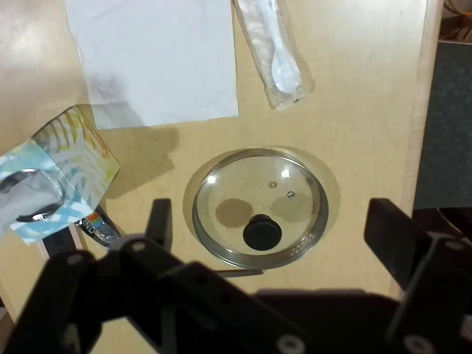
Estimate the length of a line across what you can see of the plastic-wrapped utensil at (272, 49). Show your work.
Physical size: about 5.2 cm
Endpoints: (253, 56), (292, 43)
Size in pixels = sqrt((292 - 253)^2 + (56 - 43)^2) = 41 px
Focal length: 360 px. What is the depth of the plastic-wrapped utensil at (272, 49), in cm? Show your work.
Depth = focal length * physical size / size in pixels = 360 * 5.2 / 41 = 45.7 cm
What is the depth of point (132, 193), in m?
0.579
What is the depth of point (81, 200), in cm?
43.4
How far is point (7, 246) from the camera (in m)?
0.644
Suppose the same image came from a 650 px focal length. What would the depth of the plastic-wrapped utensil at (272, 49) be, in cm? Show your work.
Depth = focal length * physical size / size in pixels = 650 * 5.2 / 41 = 82.4 cm
